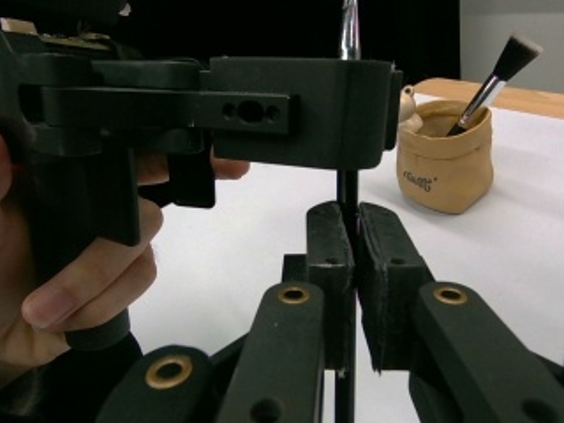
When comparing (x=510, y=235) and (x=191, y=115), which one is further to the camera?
(x=510, y=235)

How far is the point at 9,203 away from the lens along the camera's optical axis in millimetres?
151

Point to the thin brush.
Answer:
(348, 189)

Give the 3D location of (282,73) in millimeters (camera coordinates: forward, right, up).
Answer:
(87, 0, 31)

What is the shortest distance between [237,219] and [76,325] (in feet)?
0.900

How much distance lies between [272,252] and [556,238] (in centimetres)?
23.3

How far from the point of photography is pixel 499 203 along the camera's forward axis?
314 millimetres

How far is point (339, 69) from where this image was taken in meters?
0.081

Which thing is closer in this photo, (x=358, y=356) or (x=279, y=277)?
(x=358, y=356)

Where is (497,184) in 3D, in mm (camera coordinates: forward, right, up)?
(335, 198, 25)

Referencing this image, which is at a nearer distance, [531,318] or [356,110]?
[356,110]

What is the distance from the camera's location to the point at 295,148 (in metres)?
0.092

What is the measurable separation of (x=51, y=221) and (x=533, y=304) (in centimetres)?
26.7

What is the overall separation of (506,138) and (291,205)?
24.1 cm

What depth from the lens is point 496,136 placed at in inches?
15.59

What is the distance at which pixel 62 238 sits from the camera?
0.155m

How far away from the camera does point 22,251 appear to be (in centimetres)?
15.9

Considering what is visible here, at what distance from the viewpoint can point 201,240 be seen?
0.419m
